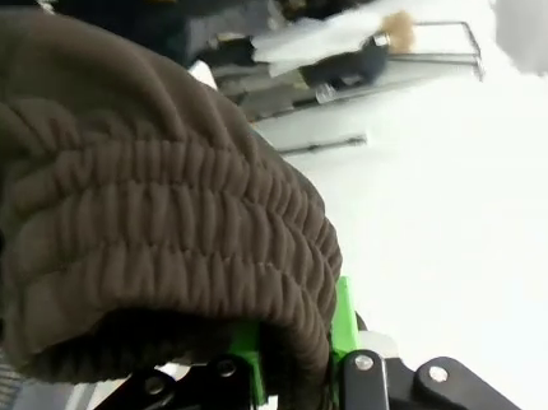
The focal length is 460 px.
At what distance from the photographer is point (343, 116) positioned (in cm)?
306.5

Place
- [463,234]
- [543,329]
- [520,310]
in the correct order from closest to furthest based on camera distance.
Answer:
1. [543,329]
2. [520,310]
3. [463,234]

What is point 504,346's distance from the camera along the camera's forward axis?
1505mm

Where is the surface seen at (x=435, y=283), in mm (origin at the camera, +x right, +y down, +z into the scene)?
(667, 333, 1839)

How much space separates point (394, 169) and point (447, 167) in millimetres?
294

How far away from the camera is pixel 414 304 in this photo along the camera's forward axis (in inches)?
70.94

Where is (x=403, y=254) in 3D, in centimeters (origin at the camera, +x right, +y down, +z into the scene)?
(57.6, 22.3, 201.7)

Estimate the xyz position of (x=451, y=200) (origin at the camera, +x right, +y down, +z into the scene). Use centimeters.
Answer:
(86.4, -1.8, 215.1)

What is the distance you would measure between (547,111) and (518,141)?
37.2 centimetres

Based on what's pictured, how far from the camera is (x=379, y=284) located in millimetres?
1944

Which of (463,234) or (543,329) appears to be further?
(463,234)

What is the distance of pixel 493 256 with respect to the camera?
1.81 m

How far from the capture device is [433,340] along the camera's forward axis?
5.400 ft

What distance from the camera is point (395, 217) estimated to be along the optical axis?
7.220ft

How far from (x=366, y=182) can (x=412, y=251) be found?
0.58m

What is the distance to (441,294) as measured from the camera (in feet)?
5.87

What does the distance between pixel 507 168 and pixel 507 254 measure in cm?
57.6

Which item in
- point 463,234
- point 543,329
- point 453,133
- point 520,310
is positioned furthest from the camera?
point 453,133

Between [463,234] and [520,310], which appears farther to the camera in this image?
[463,234]

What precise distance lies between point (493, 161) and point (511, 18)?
1030 millimetres

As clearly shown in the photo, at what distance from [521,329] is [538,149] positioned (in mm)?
1119

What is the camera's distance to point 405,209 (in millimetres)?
2213

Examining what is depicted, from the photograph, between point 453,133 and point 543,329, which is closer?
point 543,329
